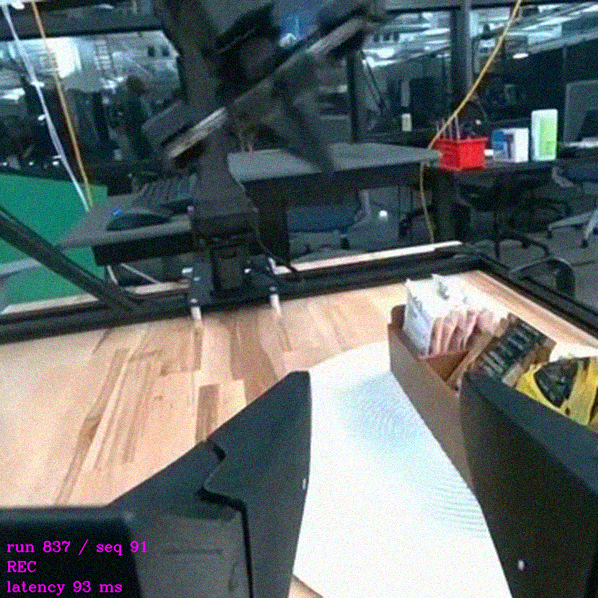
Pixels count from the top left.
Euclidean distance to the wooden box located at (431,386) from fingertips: 0.326m
